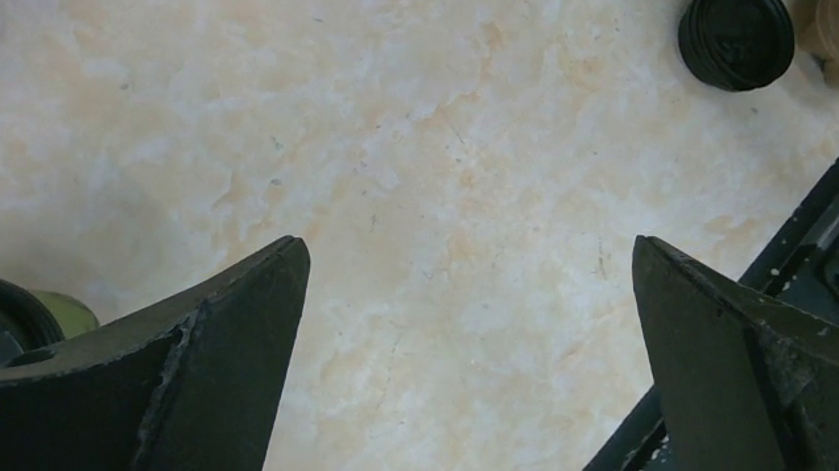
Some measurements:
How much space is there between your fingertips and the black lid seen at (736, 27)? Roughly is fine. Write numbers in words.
Forty-one centimetres
